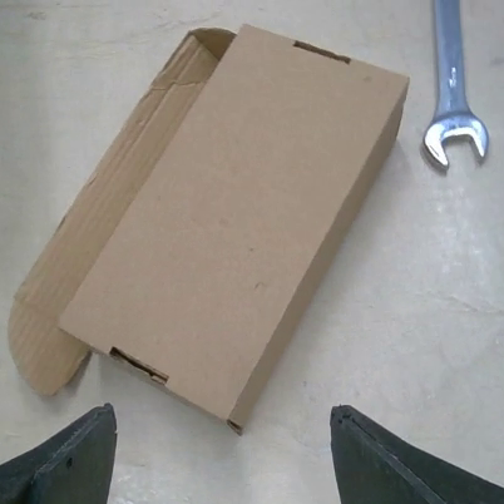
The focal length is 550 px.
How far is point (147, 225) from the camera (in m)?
0.25
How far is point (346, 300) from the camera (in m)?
0.28
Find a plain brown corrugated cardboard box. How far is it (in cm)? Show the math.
Position in the image: (207, 270)
Endpoints: (148, 377), (332, 54)
Span in pixels = √((332 − 148)² + (377 − 54)²) = 372 px
Actual span ≈ 17.7 cm
Distance = focal length × actual span ÷ span in pixels = 550 × 17.7 ÷ 372 = 26.2 cm
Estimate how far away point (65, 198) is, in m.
0.33
